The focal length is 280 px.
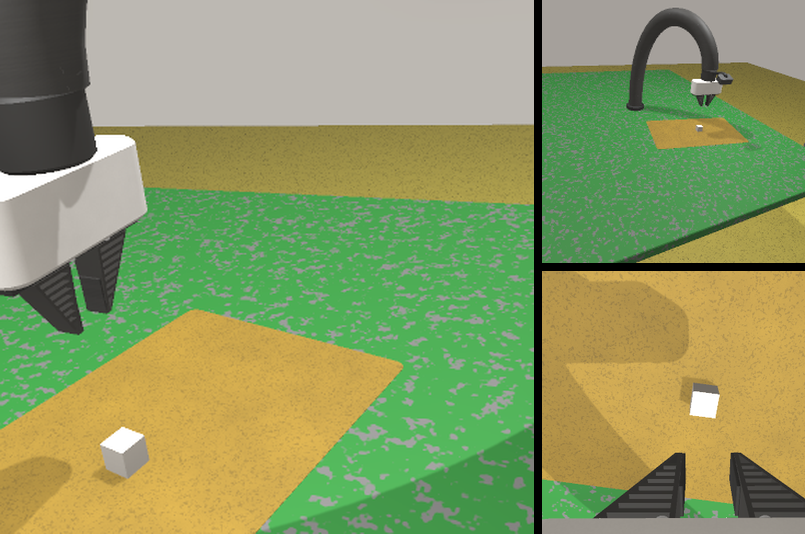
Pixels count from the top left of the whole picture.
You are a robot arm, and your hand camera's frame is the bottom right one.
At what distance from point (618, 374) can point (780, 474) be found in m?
0.197

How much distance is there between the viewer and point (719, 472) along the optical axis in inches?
11.66

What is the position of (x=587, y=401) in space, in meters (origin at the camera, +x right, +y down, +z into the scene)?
(-0.081, -0.001, 0.274)

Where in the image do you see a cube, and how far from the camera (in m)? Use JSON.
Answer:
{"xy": [704, 400], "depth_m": 0.241}

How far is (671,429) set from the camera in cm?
28.0

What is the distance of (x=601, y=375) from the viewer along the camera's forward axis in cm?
26.3

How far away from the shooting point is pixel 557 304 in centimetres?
24.1

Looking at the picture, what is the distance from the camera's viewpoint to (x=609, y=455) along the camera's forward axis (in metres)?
0.296

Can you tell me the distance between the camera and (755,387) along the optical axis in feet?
0.844

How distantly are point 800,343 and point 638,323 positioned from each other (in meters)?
0.143

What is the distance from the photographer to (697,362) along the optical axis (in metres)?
0.252

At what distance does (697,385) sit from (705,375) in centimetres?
1.3

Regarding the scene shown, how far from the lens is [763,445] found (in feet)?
0.921

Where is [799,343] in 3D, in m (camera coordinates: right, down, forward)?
(0.112, -0.052, 0.239)
